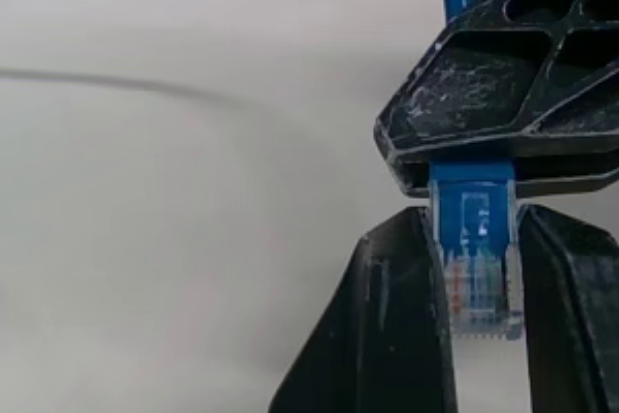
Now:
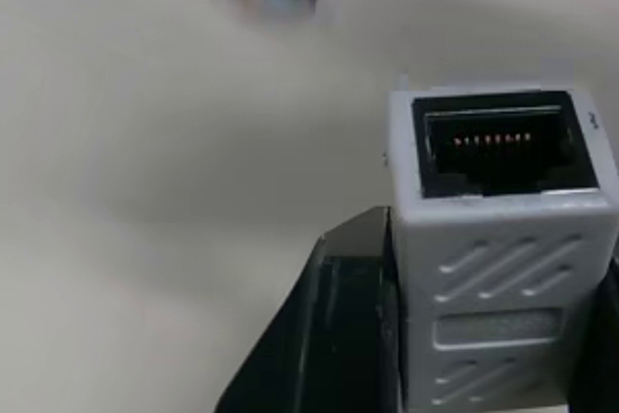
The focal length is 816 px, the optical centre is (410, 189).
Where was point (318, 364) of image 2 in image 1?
on the gripper
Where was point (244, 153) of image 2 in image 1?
[295, 251]
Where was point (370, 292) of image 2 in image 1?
on the gripper
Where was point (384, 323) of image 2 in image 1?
on the gripper
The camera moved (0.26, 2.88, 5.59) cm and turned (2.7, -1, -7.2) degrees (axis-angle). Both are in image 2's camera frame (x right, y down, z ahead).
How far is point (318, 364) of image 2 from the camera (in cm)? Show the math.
Same point in image 1: it moves with the camera, so can't triangulate
Estimated depth ≈ 6.9 cm
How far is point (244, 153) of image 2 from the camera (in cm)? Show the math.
Same point in image 1: (295, 251)
Lens distortion: small
Corrected for the turn = (295, 251) rotated by (-2.7, 1, 7.2) degrees = (300, 275)
Shift in y = 275 - 153 = 122 px
Pixels from centre = 275 - 189 = 86 px
Depth = (focal length × move down - pixels from centre × move ahead) / shift = (816 × 2.88 - 86 × 5.59) / 122 = (2350.08 - 480.74) / 122 = 1869.34 / 122 = 15.3 cm
